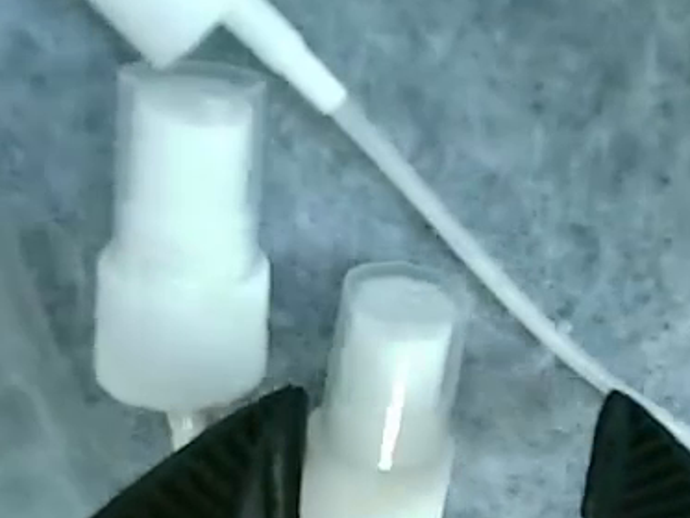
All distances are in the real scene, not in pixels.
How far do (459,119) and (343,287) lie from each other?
0.03 metres

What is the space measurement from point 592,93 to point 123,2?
59 mm

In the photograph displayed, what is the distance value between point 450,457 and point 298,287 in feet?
0.11

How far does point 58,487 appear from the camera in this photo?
143 mm

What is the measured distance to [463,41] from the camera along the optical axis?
0.11 meters

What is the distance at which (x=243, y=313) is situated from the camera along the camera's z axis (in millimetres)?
109

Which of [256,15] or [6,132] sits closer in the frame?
[256,15]

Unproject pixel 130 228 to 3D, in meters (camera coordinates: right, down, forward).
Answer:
(-0.027, -0.004, 0.106)

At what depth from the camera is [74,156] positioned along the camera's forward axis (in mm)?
117

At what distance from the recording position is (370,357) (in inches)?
4.16

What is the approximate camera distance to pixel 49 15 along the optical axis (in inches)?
4.31

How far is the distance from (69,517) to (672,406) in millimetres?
102

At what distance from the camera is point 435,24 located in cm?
10.6

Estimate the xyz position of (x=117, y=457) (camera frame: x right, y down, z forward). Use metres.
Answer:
(-0.038, 0.033, 0.140)

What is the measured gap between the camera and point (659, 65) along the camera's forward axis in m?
0.10

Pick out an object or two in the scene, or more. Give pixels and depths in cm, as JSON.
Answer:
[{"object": "thin dip tube", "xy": [461, 241], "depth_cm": 11.8}]

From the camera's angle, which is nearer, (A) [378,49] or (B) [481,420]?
(A) [378,49]
